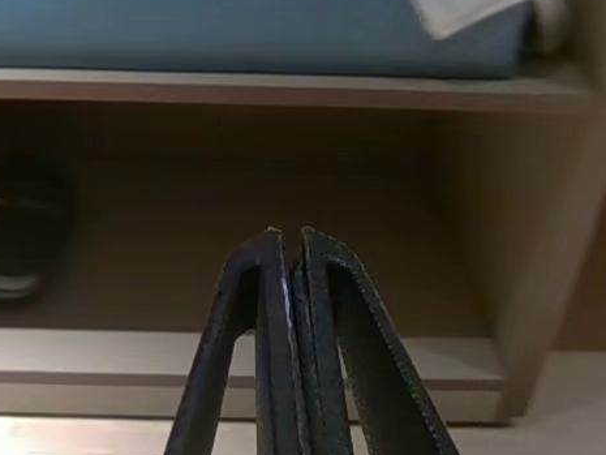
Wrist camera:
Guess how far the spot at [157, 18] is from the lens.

74.9 centimeters

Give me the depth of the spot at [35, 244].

102.1 centimeters

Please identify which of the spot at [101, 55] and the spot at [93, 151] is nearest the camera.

the spot at [101, 55]

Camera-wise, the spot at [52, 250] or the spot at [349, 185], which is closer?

the spot at [52, 250]

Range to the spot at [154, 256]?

112.2 centimeters

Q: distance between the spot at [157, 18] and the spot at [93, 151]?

60.5 centimeters

